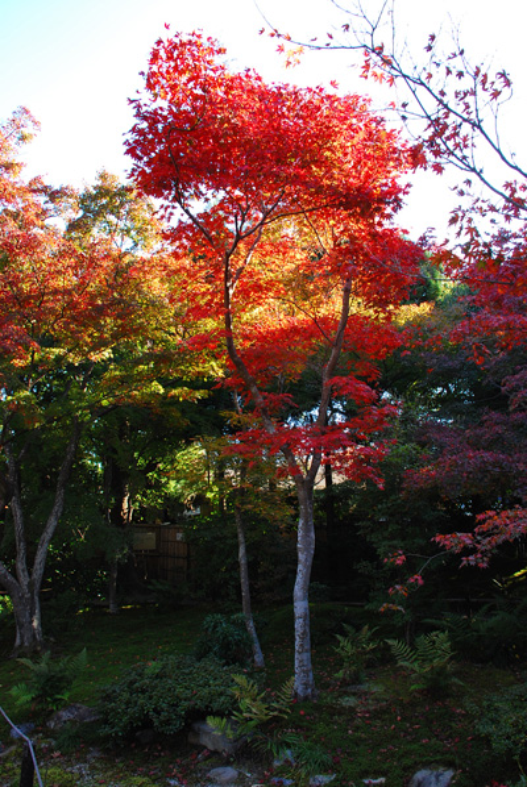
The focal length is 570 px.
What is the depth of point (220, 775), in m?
4.992
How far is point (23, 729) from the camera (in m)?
6.199
